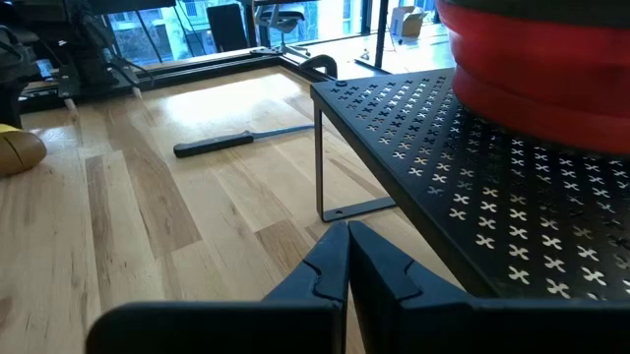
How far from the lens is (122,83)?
589mm

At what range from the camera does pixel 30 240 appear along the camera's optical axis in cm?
30.0

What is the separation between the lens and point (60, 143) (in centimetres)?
45.2

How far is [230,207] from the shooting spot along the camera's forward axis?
1.116 feet

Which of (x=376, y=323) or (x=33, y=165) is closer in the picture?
(x=376, y=323)

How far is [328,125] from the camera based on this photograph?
50.0 cm

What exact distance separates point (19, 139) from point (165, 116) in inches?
7.38

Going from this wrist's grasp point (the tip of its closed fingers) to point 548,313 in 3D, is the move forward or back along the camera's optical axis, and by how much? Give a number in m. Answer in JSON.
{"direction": "back", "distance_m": 0.074}

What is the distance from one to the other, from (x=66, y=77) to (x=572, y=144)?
768 millimetres

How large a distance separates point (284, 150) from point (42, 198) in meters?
0.282

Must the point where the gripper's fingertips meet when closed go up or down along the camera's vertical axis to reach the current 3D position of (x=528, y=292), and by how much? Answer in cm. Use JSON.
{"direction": "down", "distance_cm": 1.8}

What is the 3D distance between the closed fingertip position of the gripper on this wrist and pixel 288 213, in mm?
229

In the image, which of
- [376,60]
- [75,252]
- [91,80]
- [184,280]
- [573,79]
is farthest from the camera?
[376,60]

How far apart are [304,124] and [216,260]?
0.912 ft

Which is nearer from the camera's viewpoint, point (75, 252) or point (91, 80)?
point (75, 252)

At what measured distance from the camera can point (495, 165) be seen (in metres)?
0.160

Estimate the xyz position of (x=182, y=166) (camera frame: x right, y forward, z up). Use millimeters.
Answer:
(-177, 405, 15)

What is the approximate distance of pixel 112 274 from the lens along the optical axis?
0.270 metres

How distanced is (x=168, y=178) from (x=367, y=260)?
36.4 cm

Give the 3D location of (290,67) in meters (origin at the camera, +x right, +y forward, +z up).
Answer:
(-0.069, 0.719, 0.251)

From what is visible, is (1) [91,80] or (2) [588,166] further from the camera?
(1) [91,80]

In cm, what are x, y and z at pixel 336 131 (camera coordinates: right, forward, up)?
(2.2, 48.4, 7.1)

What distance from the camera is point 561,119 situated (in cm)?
15.5

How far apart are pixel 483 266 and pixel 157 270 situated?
261 mm

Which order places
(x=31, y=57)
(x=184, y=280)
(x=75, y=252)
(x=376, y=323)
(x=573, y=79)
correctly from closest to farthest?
(x=376, y=323), (x=573, y=79), (x=184, y=280), (x=75, y=252), (x=31, y=57)

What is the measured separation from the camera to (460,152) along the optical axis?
0.558ft

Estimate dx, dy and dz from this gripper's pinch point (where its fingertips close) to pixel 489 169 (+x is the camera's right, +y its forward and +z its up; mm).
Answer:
(73, 48, 23)
